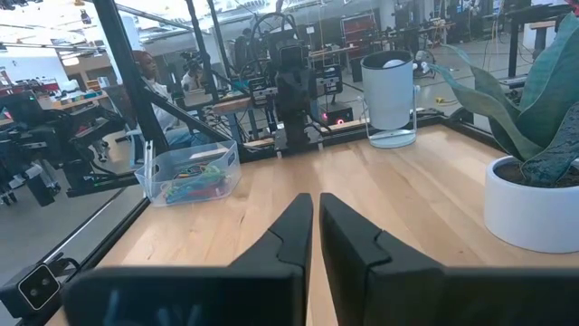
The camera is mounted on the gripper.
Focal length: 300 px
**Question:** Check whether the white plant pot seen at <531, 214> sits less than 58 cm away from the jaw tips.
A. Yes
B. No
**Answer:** A

